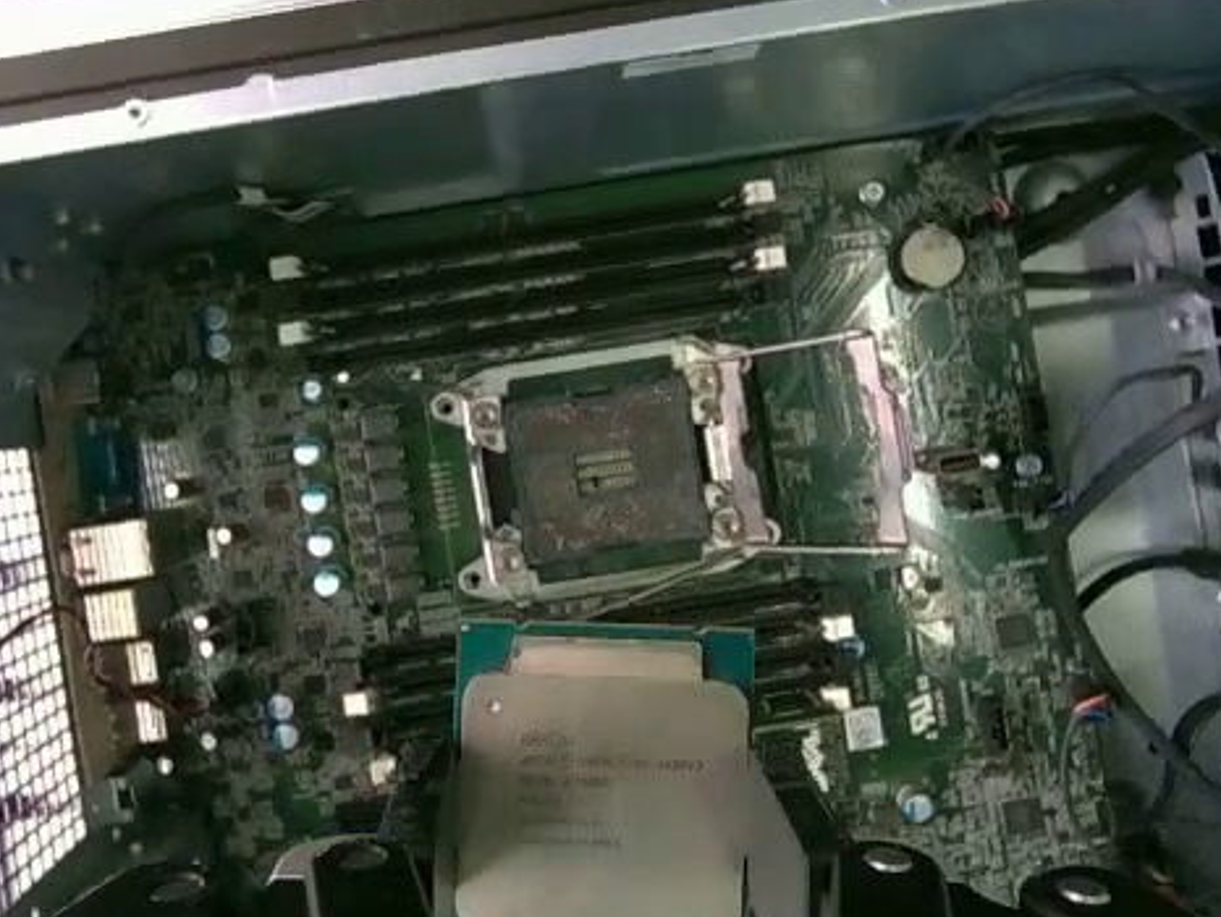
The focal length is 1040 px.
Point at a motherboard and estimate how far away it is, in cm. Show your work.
Position in the image: (729, 394)
Edge pixels: (141, 623), (1048, 508)
Span in pixels = √((1048 − 141)² + (623 − 508)²) = 914 px
Actual span ≈ 28.1 cm
Depth = focal length × actual span / span in pixels = 1040 × 28.1 / 914 = 32.0 cm
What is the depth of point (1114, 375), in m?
0.35
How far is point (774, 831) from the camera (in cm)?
13.2
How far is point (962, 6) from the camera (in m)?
0.19
